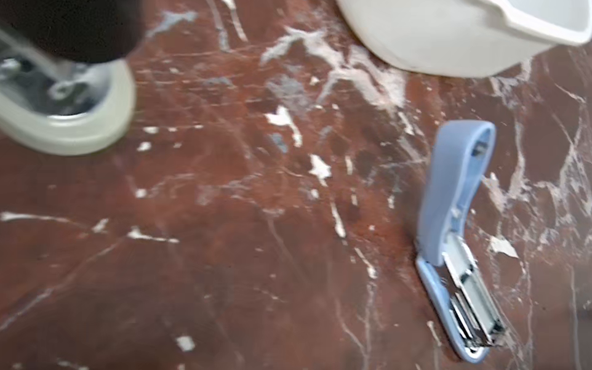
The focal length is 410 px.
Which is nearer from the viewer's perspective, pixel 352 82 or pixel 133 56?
pixel 133 56

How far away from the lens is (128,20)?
9.9cm

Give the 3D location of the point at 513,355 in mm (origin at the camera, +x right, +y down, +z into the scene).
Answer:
(122, 89, 209)

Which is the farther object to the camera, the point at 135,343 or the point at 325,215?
the point at 325,215

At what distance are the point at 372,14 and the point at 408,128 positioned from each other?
0.181 feet

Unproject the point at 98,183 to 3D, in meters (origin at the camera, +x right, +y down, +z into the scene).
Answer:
(-0.056, 0.000, 0.131)

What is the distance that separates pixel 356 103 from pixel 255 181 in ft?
0.23

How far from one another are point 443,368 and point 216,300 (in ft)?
0.37

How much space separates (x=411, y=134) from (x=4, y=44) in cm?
16.4

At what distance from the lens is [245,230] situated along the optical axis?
0.15 metres

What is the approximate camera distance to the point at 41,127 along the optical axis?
0.12 meters

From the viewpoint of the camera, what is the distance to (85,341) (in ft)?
0.38

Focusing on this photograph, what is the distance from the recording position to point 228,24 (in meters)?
0.17

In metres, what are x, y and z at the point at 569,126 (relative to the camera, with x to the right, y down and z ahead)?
(0.235, -0.047, 0.335)

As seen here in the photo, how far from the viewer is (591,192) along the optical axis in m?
0.32

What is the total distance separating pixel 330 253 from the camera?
0.545ft

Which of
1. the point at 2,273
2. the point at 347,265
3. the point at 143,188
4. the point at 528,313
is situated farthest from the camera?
the point at 528,313

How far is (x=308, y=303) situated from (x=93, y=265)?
2.81 inches

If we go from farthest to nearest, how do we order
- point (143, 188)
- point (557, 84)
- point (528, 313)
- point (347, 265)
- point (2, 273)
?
point (557, 84)
point (528, 313)
point (347, 265)
point (143, 188)
point (2, 273)

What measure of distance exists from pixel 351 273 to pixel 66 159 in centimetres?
10.4

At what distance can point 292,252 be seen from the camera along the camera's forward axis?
157 mm

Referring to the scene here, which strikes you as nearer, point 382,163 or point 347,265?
point 347,265

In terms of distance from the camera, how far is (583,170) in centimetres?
32.5
